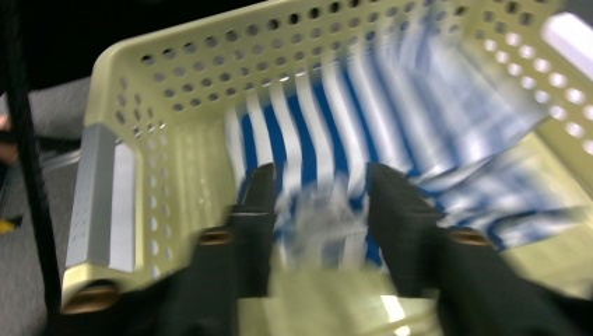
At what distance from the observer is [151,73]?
21.4cm

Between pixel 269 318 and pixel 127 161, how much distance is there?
0.124 metres

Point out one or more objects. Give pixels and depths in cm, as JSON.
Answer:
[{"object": "blurred cloth", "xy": [336, 140], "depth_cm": 23.3}]

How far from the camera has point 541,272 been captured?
172 mm

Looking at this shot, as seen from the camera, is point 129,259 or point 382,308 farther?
point 382,308

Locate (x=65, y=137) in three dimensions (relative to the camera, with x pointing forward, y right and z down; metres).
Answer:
(1.204, -0.922, -0.119)

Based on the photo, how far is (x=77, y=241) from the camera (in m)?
0.129

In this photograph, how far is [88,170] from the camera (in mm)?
148

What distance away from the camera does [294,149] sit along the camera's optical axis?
0.234 metres

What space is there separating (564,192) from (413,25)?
0.524 ft

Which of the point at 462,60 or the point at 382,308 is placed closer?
the point at 382,308

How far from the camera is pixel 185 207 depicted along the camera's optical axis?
22.3 cm

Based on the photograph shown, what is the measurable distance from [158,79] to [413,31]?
0.204 meters

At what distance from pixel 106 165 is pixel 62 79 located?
4.377 feet

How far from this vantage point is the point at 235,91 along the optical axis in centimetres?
24.9

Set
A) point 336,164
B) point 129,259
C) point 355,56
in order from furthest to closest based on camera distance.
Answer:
point 355,56 → point 336,164 → point 129,259

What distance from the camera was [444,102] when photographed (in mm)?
240

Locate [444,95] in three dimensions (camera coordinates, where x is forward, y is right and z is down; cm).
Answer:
(24.3, 11.9, -5.8)
